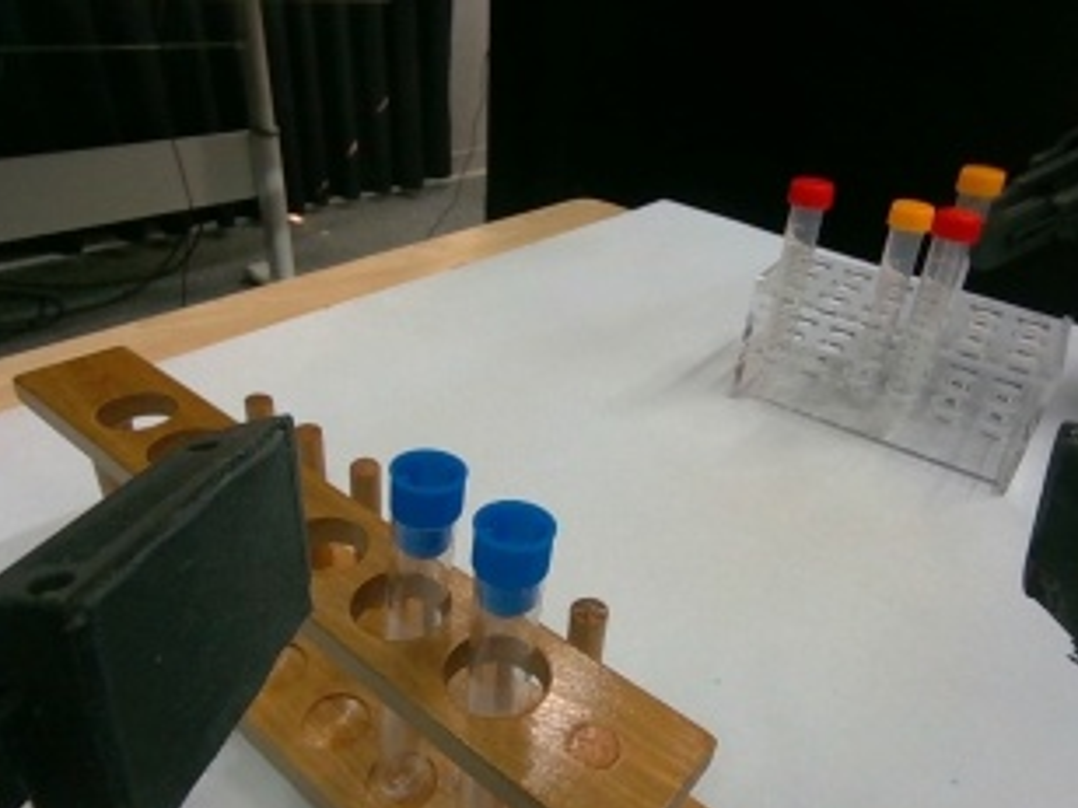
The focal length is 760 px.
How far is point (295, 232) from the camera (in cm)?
226.9
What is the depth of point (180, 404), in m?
0.238
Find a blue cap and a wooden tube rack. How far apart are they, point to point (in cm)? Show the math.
Blue cap: at (516, 526), depth: about 15.0 cm
Wooden tube rack: at (593, 764), depth: about 14.7 cm
Offset in the image plane: about 4.8 cm
Depth offset = 15.0 - 14.7 = 0.3 cm
Distance = sqrt(offset in the image plane^2 + depth offset^2) = sqrt(4.8^2 + 0.3^2) = 4.8 cm
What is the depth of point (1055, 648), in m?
0.301
